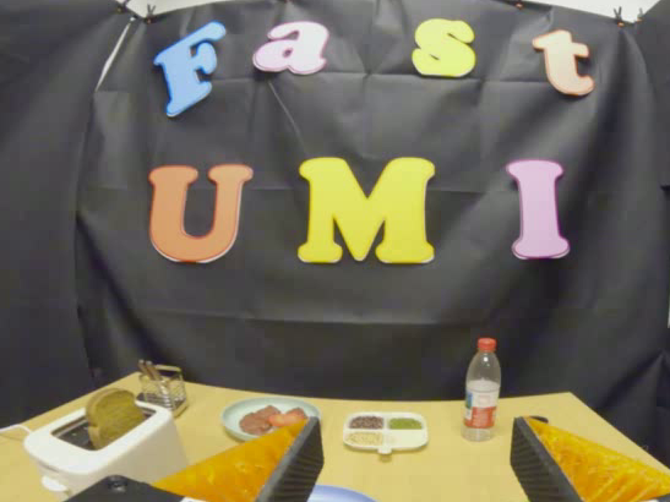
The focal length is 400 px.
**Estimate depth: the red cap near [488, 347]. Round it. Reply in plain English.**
The range from the camera to the red cap near [488, 347] is 63 cm.

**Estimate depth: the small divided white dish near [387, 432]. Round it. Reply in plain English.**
The range from the camera to the small divided white dish near [387, 432] is 67 cm.

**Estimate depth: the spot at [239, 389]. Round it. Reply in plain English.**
The range from the camera to the spot at [239, 389] is 102 cm.

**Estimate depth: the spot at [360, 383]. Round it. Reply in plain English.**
The range from the camera to the spot at [360, 383] is 100 cm.

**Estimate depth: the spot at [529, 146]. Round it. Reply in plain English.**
The range from the camera to the spot at [529, 146] is 96 cm.

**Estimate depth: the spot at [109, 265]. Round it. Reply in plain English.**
The range from the camera to the spot at [109, 265] is 104 cm.

